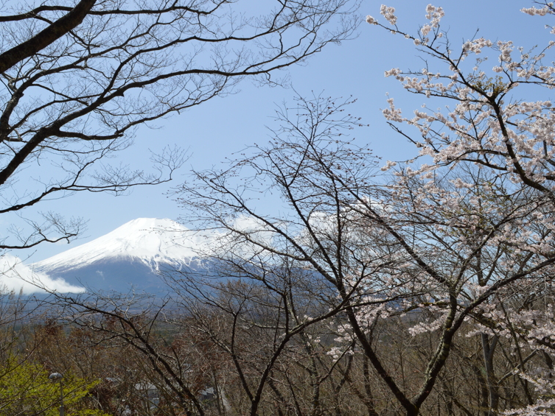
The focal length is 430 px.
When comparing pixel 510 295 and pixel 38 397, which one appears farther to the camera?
pixel 38 397

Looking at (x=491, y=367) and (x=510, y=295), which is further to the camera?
(x=491, y=367)

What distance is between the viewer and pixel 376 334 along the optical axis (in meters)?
7.48

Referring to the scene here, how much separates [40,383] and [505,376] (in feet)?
25.2

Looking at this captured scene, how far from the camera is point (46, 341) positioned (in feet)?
35.4

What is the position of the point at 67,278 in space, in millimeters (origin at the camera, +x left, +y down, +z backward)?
(2752, 926, -5541)

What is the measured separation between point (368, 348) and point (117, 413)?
26.2 ft

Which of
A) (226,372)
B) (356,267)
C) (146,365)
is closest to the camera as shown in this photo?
(356,267)

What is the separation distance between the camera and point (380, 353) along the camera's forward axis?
8.08 meters

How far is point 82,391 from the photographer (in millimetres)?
7874

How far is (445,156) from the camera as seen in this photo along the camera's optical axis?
5.61 metres

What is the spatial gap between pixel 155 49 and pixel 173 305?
299 centimetres

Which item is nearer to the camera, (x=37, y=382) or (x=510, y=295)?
(x=510, y=295)

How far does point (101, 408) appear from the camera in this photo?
9.83 metres

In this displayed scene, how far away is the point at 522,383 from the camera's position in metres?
7.20

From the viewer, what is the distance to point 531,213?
5439 millimetres

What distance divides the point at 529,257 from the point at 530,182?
1.12 meters

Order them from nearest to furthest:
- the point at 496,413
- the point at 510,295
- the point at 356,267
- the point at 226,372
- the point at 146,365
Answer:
1. the point at 356,267
2. the point at 510,295
3. the point at 226,372
4. the point at 496,413
5. the point at 146,365

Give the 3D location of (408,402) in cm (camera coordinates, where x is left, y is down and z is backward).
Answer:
(-126, 187, -425)

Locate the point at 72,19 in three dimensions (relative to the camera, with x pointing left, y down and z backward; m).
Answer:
(1.48, -1.36, -3.04)

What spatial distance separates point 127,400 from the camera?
867 cm

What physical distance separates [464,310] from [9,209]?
183 inches

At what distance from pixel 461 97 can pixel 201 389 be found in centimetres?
766
